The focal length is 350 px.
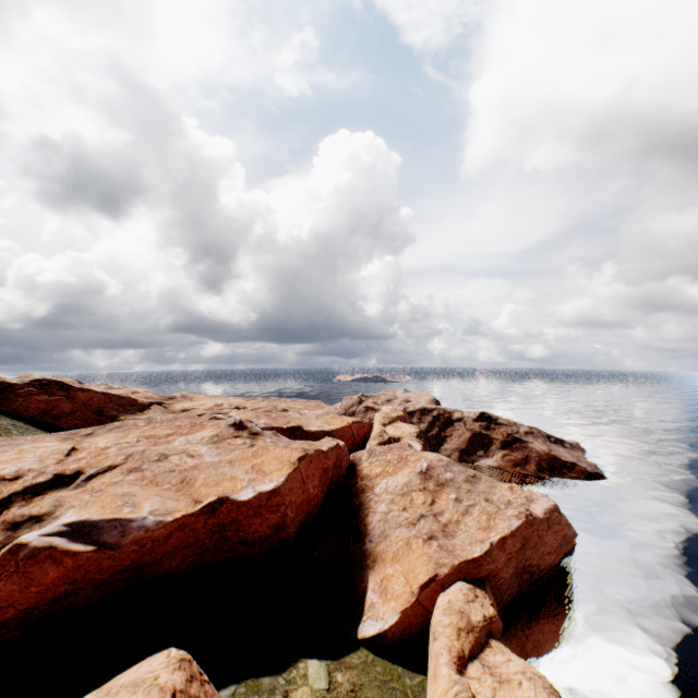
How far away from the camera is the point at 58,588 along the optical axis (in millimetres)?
19859

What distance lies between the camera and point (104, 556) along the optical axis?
20891mm

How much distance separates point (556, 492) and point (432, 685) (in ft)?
146

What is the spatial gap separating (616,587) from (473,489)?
14.5 m

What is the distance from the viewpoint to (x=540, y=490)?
5519 centimetres

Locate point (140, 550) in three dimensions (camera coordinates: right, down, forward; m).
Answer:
(-13.44, 12.95, 22.45)

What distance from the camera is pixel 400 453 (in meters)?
49.2

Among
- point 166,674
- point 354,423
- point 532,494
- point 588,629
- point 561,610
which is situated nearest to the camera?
point 166,674

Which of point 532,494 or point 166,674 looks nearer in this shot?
point 166,674

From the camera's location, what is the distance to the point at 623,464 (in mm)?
67688

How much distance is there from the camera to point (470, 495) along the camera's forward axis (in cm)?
3759

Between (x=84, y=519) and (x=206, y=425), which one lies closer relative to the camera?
(x=84, y=519)

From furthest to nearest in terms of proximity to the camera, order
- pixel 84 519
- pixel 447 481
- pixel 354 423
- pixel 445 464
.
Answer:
1. pixel 354 423
2. pixel 445 464
3. pixel 447 481
4. pixel 84 519

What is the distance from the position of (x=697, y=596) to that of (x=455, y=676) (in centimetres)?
2881

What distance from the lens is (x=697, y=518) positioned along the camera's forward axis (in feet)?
151

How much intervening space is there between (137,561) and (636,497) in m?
64.5

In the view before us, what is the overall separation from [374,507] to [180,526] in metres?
21.9

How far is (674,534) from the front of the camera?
41.9 meters

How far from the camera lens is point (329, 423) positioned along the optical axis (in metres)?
65.1

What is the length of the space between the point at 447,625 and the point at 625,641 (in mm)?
16190

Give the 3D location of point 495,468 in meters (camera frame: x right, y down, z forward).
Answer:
(27.27, 22.20, 64.88)

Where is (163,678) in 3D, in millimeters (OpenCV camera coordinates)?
(-8858, 15716, 16625)
